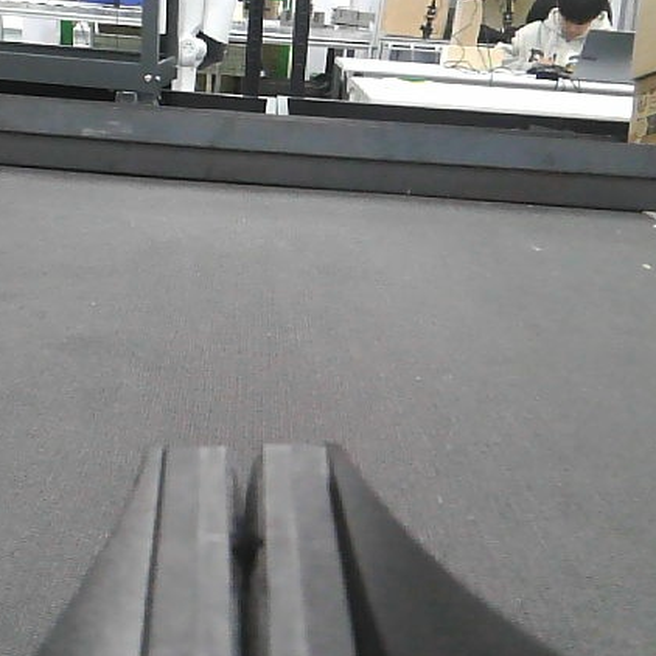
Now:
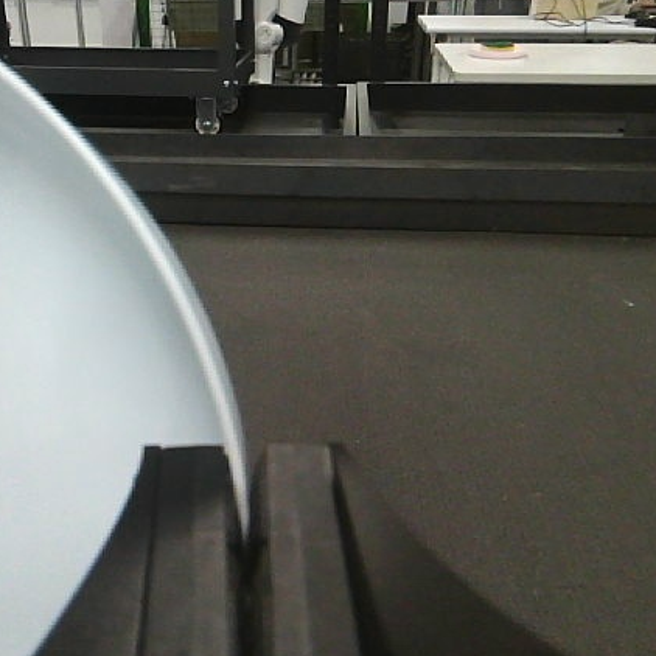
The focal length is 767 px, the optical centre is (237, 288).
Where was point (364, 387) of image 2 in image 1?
[278, 296]
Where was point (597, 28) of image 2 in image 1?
[502, 78]
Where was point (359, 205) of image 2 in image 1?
[278, 162]
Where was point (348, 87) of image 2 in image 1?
[269, 99]
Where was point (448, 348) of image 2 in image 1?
[363, 272]
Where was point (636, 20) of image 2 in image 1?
[537, 74]
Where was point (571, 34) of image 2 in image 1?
[478, 81]
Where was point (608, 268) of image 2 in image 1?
[516, 224]
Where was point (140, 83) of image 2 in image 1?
[59, 70]
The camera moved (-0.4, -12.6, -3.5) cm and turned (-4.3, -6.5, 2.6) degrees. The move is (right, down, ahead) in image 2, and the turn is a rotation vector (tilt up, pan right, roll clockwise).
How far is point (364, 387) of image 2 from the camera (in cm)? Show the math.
Same point in image 1: (278, 296)
Lens distortion: small
Without the rotation = (278, 296) rotated by (4.3, 6.5, -2.6) degrees = (365, 234)
Parallax in y = 234 - 387 = -153 px
Pixels from centre = 234 - 288 = -54 px
Depth = (focal length * move down - pixels from centre * move ahead) / parallax = (767 * (-12.6) - (-54) * (-3.5)) / (-153) = (-9664.2 - 189) / (-153) = -9853.2 / (-153) = 64.4 cm
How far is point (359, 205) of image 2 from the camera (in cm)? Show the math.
Same point in image 1: (278, 162)
Lens distortion: small
Without the rotation = (278, 162) rotated by (4.3, 6.5, -2.6) degrees = (360, 96)
Parallax in y = 96 - 205 = -109 px
Pixels from centre = 96 - 288 = -192 px
Depth = (focal length * move down - pixels from centre * move ahead) / parallax = (767 * (-12.6) - (-192) * (-3.5)) / (-109) = (-9664.2 - 672) / (-109) = -10336.2 / (-109) = 94.8 cm
